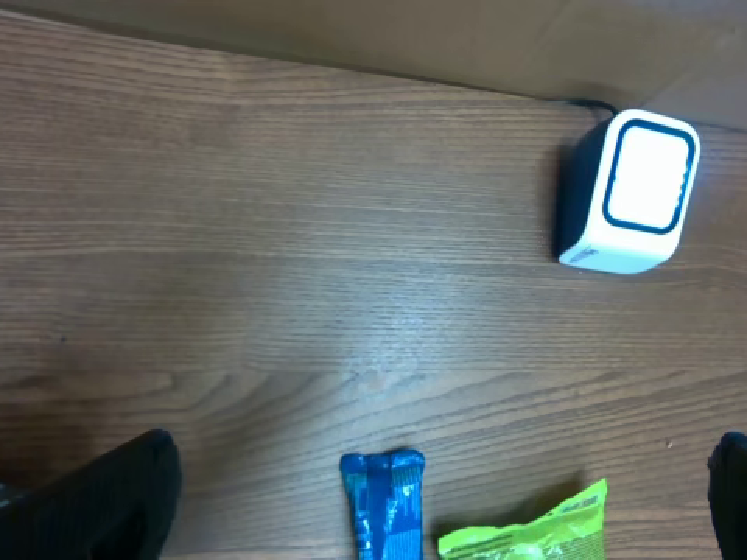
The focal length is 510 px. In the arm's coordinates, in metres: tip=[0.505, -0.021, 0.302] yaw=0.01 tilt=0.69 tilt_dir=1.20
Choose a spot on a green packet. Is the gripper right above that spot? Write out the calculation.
Green packet: pixel (562, 535)
Going straight down, the gripper lands at: (317, 391)
Offset right in the picture ≈ 0.188 m
Offset up in the picture ≈ -0.109 m
Picture right, in the arm's axes = (cos(yaw), sin(yaw)) = (cos(0.01), sin(0.01)) = (1.000, 0.010)
Picture up, in the arm's axes = (-sin(yaw), cos(yaw)) = (-0.010, 1.000)
Move = offset right × picture right + offset up × picture up = 0.188 × (1.000, 0.010) + (-0.109) × (-0.010, 1.000) = (0.189, -0.107) m
New position = tip + move = (0.505, -0.021) + (0.189, -0.107) = (0.694, -0.128) m
Distance to move = √(0.189² + (-0.107)²) = 0.217 m
Lined up (within 0.02 m)? 0.217 ≥ 0.02, so no
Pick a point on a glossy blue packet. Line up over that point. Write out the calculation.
Glossy blue packet: pixel (382, 476)
Going straight down, the gripper lands at: (317, 391)
Offset right in the picture ≈ 0.047 m
Offset up in the picture ≈ -0.060 m
Picture right, in the arm's axes = (cos(yaw), sin(yaw)) = (cos(0.01), sin(0.01)) = (1.000, 0.010)
Picture up, in the arm's axes = (-sin(yaw), cos(yaw)) = (-0.010, 1.000)
Move = offset right × picture right + offset up × picture up = 0.047 × (1.000, 0.010) + (-0.060) × (-0.010, 1.000) = (0.048, -0.060) m
New position = tip + move = (0.505, -0.021) + (0.048, -0.060) = (0.553, -0.081) m
Distance to move = √(0.048² + (-0.060)²) = 0.077 m
Lined up already (within 0.02 m)? 0.077 ≥ 0.02, so no
